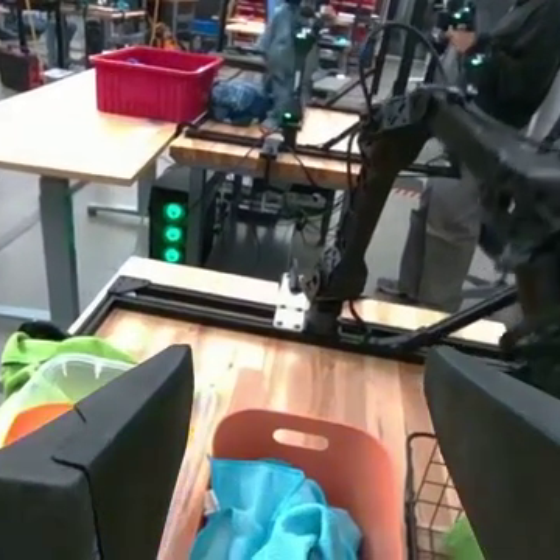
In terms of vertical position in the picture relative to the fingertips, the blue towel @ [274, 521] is further down.
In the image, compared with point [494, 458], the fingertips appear higher.
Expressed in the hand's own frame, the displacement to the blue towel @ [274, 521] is 0 in to the left, 12 in down and 10 in forward.
